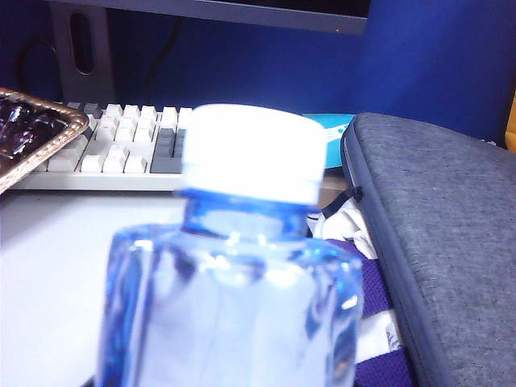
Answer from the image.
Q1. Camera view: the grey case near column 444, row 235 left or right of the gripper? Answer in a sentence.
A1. In the photo, the grey case near column 444, row 235 is found to the right of the gripper.

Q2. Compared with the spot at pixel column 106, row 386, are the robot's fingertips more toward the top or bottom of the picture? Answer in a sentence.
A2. The robot's fingertips are closer to the top edge than the spot at pixel column 106, row 386.

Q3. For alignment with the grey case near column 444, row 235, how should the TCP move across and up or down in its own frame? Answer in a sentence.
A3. The in-plane displacement from the gripper axis to the grey case near column 444, row 235 amounts to 0.112m to the right and 0.051m down.

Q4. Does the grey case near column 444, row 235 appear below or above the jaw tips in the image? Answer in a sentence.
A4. The grey case near column 444, row 235 appears above the jaw tips in the image.

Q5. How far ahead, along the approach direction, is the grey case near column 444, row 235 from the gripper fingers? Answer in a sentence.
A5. For the fingertips to be even with the grey case near column 444, row 235, the arm must advance 0.109m.

